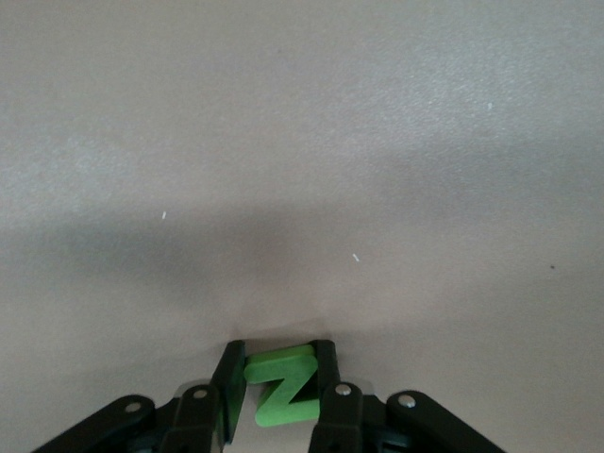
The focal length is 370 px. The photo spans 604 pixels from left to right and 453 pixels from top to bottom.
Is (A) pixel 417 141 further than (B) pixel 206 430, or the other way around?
(A) pixel 417 141

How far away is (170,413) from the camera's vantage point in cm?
11.3

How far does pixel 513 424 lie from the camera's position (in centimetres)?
16.2

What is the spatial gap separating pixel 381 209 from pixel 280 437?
0.364 feet

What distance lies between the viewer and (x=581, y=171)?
0.15m

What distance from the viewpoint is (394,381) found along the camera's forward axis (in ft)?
0.52

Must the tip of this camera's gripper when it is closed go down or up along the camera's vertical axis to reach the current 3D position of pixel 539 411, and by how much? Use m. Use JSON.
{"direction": "down", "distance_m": 0.022}

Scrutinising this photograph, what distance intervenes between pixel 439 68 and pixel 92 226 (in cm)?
15.4

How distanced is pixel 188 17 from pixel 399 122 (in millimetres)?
91

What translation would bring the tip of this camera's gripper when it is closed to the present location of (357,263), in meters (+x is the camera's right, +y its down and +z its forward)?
(0.033, -0.045, -0.012)

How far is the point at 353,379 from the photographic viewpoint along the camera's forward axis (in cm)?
15.9

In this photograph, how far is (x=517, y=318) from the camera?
0.15 metres

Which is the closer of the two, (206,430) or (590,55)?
(206,430)

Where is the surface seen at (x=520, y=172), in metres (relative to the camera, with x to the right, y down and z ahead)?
(0.088, -0.023, 0.147)

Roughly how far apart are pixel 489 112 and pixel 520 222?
0.153ft

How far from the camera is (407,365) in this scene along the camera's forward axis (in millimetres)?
158

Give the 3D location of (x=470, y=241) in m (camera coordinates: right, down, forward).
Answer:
(0.069, 0.005, 0.151)

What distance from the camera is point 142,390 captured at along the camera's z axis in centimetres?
16.0

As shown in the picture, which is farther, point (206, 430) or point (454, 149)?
point (454, 149)

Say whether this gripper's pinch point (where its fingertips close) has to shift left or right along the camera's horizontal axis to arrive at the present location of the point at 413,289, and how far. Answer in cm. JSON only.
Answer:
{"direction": "right", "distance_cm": 5.7}

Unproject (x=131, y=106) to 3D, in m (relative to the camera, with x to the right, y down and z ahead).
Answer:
(-0.068, -0.048, 0.144)

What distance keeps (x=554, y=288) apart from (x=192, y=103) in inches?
6.61

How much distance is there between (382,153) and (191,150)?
77mm

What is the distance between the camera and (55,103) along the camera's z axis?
144 mm

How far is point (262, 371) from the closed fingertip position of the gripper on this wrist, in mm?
16
